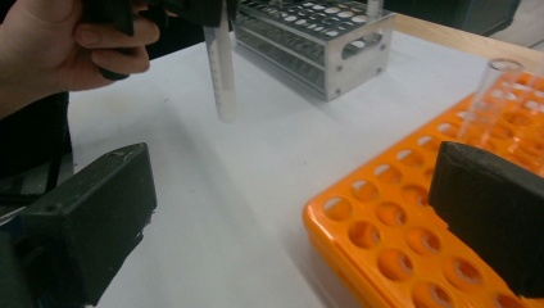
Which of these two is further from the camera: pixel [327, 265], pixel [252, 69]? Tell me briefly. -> I think pixel [252, 69].
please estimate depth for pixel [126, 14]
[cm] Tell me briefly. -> Estimated at 17.9 cm.
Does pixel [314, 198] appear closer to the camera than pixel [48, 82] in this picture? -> yes
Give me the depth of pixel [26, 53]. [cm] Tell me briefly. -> Depth: 20.6 cm.
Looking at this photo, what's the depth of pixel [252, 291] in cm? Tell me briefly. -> Close to 19.5 cm.
